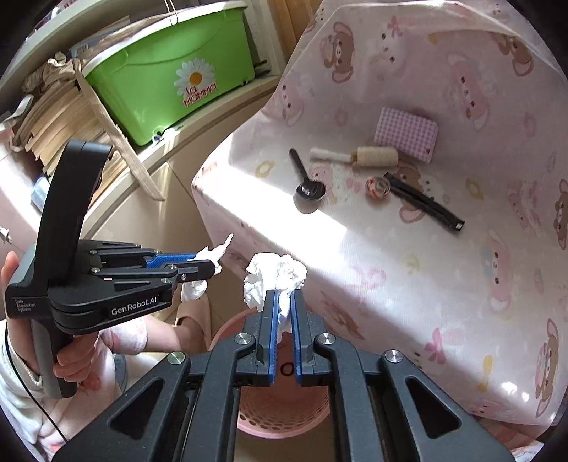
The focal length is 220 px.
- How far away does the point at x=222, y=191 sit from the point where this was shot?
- Approximately 259 mm
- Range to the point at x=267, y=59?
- Approximately 481 mm
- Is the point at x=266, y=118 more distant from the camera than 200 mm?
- Yes
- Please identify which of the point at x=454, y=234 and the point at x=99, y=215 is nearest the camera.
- The point at x=454, y=234
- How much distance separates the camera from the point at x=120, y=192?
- Approximately 363 mm
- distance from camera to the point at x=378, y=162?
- Approximately 216 mm
